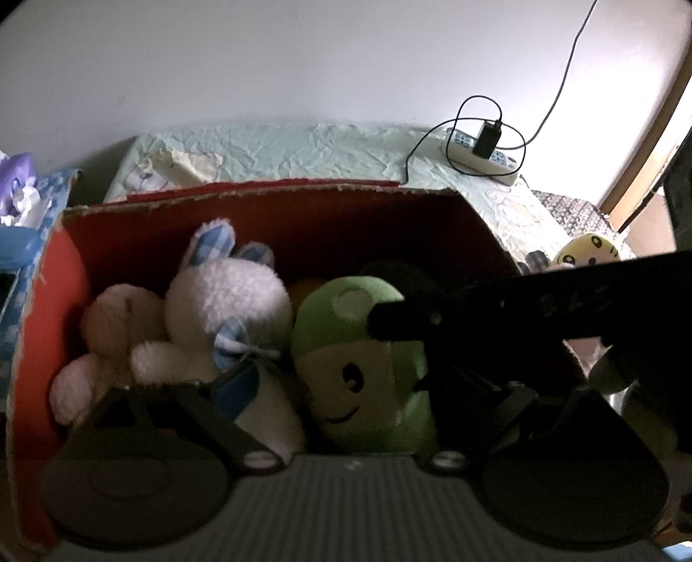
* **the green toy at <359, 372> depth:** 147mm
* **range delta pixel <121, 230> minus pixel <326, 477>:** 107mm
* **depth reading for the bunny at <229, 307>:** 141mm
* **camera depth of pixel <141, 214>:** 160mm
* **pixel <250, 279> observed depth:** 155mm
